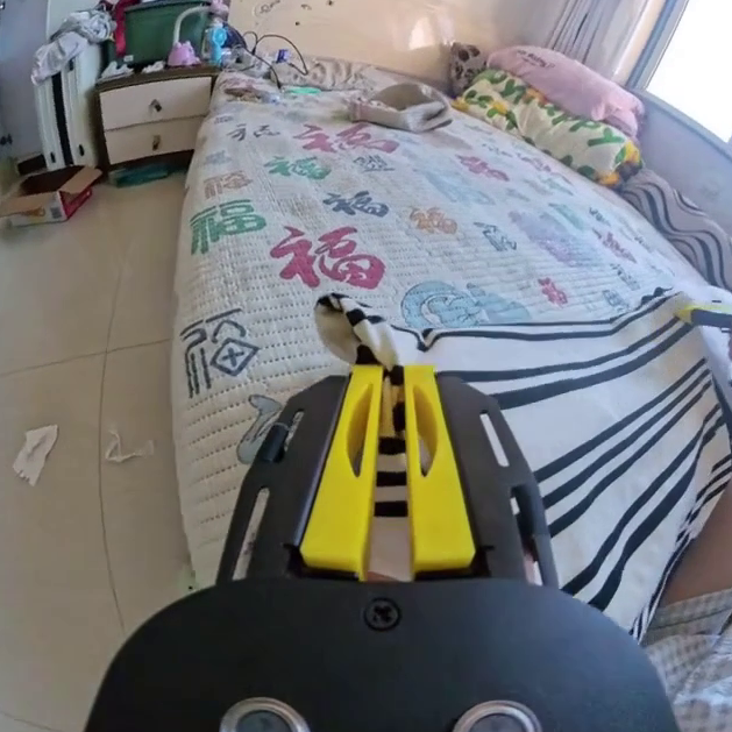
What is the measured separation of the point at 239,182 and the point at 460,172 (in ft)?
1.392

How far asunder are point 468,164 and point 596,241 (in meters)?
0.328

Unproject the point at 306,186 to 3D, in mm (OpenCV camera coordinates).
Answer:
(-88, -252, 419)

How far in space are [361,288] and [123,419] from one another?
65.2 cm

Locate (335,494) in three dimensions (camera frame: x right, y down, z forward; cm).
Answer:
(-0.8, 3.1, 7.6)

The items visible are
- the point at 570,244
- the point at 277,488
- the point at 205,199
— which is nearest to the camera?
the point at 277,488

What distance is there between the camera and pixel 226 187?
395 mm

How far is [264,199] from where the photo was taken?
0.381m

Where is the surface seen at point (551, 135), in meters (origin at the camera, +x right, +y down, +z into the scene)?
(0.790, -1.009, 1.062)

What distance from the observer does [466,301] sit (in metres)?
0.332

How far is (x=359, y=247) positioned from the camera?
1.131ft

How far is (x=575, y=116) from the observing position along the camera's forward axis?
1018 mm

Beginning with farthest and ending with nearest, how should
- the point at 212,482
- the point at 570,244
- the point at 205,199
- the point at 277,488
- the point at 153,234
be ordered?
the point at 153,234 → the point at 570,244 → the point at 205,199 → the point at 212,482 → the point at 277,488

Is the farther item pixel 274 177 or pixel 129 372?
pixel 129 372

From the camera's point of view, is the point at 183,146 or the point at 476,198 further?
the point at 183,146

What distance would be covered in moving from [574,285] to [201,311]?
47.6 cm

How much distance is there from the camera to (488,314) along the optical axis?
12.93 inches

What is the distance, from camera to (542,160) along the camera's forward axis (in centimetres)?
93.1

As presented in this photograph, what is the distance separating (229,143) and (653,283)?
918mm

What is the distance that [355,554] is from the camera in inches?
2.45

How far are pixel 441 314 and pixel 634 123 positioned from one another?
1773 mm

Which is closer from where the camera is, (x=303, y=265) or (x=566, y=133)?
(x=303, y=265)

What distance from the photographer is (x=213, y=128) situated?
0.572 meters
